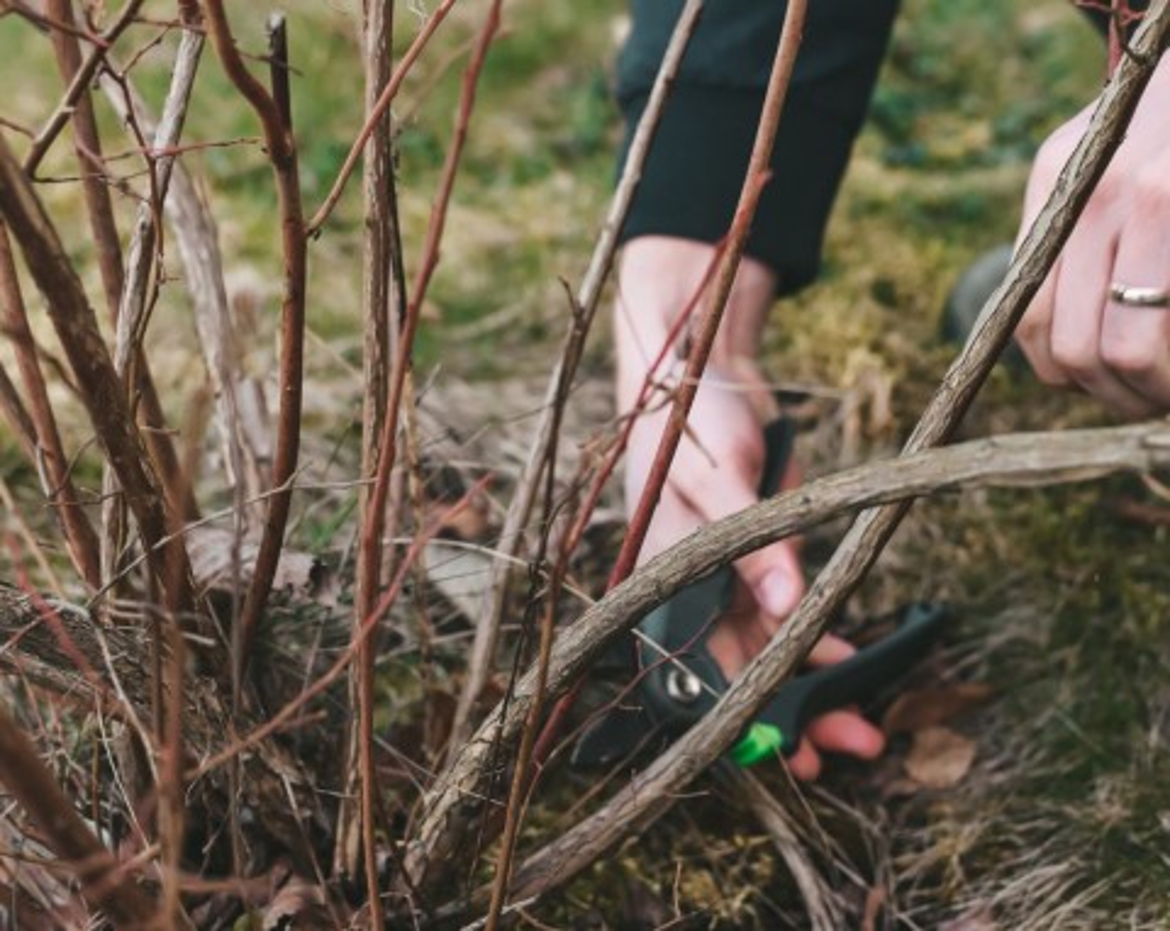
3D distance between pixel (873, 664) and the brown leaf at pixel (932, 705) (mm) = 46
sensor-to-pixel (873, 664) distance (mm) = 885
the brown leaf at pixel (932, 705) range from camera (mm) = 912
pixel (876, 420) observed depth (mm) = 1122
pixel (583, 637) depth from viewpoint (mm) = 669
